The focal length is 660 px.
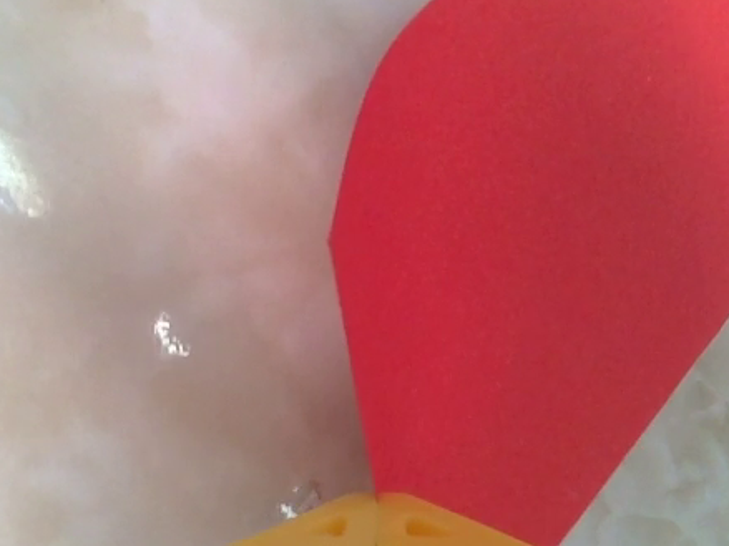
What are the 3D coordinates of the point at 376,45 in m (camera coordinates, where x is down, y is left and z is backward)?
(-0.043, -0.002, -0.125)

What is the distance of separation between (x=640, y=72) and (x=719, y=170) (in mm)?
34

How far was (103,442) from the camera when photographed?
0.360ft

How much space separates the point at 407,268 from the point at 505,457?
4.6 cm

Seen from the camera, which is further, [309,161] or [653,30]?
[653,30]

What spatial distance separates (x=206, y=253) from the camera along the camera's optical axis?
0.12 metres

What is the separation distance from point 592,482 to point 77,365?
112mm

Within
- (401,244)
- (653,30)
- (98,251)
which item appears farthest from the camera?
(653,30)

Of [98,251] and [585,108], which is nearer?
[98,251]

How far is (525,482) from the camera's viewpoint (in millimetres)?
139

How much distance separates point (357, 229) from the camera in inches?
4.94

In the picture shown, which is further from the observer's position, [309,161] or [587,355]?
[587,355]

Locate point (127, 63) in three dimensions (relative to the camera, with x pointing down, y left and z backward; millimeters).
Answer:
(-35, 39, -108)

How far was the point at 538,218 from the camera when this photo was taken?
14.0 cm

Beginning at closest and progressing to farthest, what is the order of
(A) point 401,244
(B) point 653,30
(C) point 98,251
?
(C) point 98,251, (A) point 401,244, (B) point 653,30

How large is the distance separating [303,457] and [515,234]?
0.06 m

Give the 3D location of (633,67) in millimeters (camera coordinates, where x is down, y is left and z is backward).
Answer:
(-47, -61, -148)

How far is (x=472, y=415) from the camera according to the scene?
13.4 centimetres

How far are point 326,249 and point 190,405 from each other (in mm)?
37

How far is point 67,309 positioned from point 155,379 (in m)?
0.02

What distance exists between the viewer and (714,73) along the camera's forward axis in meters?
0.16

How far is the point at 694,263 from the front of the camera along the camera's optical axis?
0.515 ft

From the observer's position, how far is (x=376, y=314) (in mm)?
127
